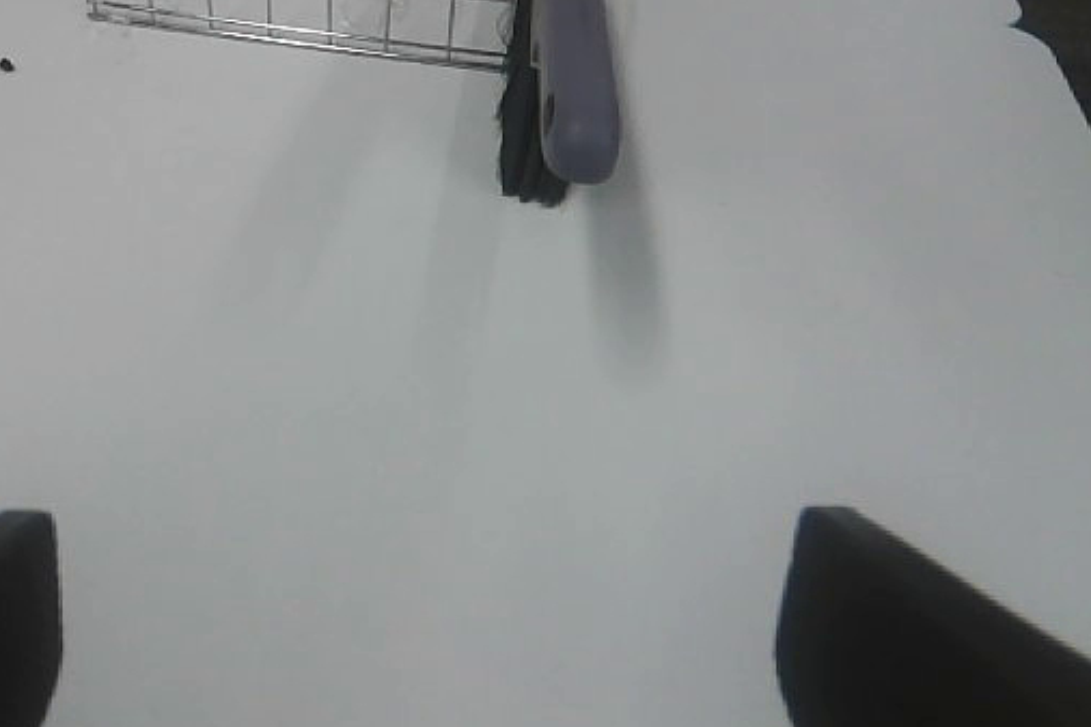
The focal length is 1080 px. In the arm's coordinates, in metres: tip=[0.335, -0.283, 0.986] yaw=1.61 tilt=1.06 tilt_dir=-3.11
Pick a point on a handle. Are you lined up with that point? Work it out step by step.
Handle: pixel (581, 119)
Going straight down, the gripper lands: below the image
Offset right in the image ≈ 0.066 m
Offset up in the image ≈ 0.242 m
Image right, in the arm's axes = (cos(yaw), sin(yaw)) = (cos(1.61), sin(1.61)) = (-0.039, 0.999)
Image up, in the arm's axes = (-sin(yaw), cos(yaw)) = (-0.999, -0.039)
Move = offset right × image right + offset up × image up = 0.066 × (-0.039, 0.999) + 0.242 × (-0.999, -0.039) = (-0.244, 0.056) m
Target = tip + move = (0.335, -0.283) + (-0.244, 0.056) = (0.091, -0.227) m
Distance to move = √((-0.244)² + 0.056²) = 0.250 m
Lined up (within 0.02 m)? 0.250 ≥ 0.02, so no
